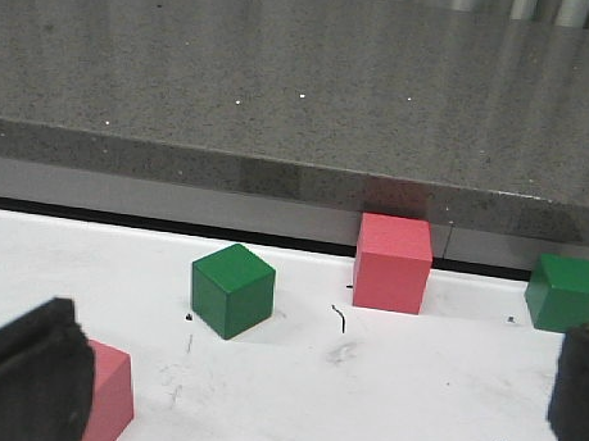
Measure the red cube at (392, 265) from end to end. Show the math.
Actual span ≈ 8.0 cm
Edges: (386, 310), (399, 218)
Apparent span = √((399 − 386)² + (310 − 218)²) = 93 px
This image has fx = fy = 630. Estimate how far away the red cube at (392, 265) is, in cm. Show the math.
Distance from the camera = focal length × actual span / apparent span = 630 × 8.0 / 93 = 54.2 cm
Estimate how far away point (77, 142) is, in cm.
55.3
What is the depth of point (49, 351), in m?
0.08
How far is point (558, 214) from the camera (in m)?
0.56
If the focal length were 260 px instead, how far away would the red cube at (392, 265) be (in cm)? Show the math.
Distance from the camera = focal length × actual span / apparent span = 260 × 8.0 / 93 = 22.4 cm
